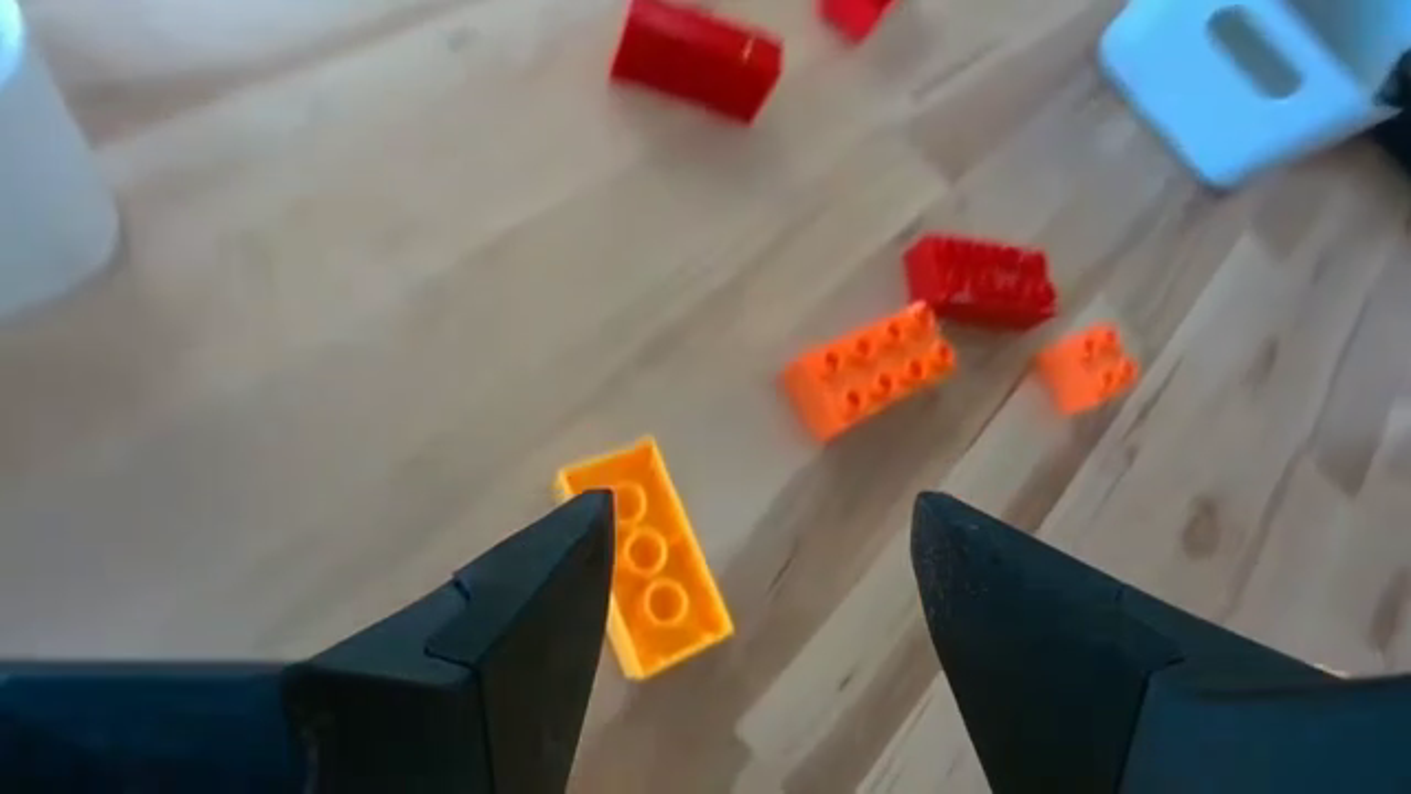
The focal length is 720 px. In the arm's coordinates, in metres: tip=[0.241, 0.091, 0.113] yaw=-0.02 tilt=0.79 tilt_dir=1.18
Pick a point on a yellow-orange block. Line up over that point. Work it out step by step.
Yellow-orange block: at (642, 554)
Spot straight below the gripper: (603, 607)
Error right in the picture: about 0.008 m
Error up in the picture: about 0.015 m
Picture right, in the arm's axes = (cos(yaw), sin(yaw)) = (cos(-0.02), sin(-0.02)) = (1.000, -0.020)
Picture up, in the arm's axes = (-sin(yaw), cos(yaw)) = (0.020, 1.000)
Move = error right * picture right + error up * picture up = 0.008 * (1.000, -0.020) + 0.015 * (0.020, 1.000) = (0.008, 0.015) m
Target = tip + move = (0.241, 0.091) + (0.008, 0.015) = (0.249, 0.106) m
Length of the move = sqrt(0.008^2 + 0.015^2) = 0.017 m
Lined up before the move (within 0.02 m)? 0.017 < 0.02, so yes
